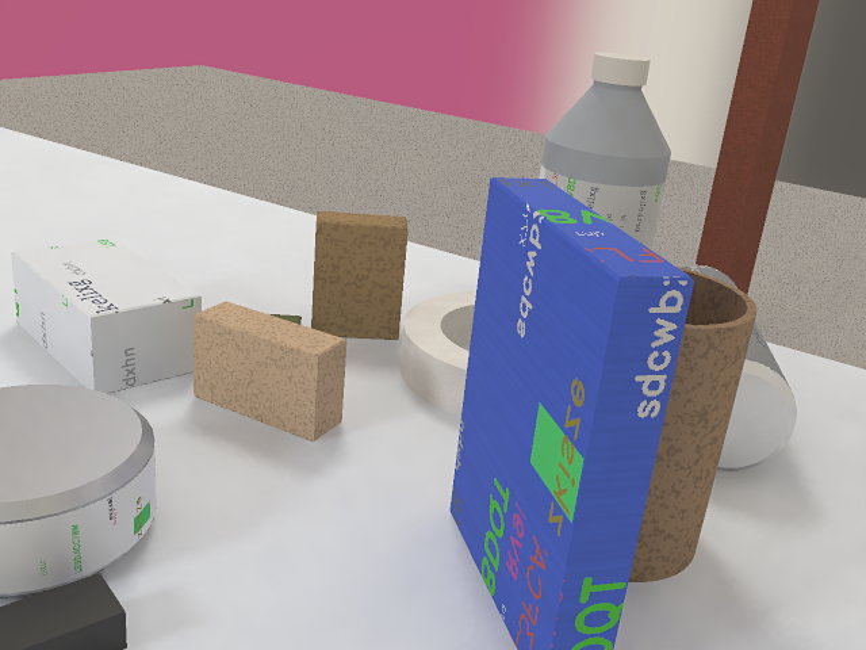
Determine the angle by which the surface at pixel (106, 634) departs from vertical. 0°
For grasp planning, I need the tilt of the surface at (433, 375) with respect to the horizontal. 90°
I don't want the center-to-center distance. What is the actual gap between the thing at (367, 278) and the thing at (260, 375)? 0.07 metres
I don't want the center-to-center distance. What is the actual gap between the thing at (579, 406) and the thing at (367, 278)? 0.16 metres
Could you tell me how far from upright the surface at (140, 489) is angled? 0°
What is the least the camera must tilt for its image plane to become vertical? 23°
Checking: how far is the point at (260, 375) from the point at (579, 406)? 0.19 metres
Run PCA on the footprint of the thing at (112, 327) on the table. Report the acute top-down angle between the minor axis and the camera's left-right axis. 44°
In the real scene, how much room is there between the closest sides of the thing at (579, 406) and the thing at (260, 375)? 0.07 metres
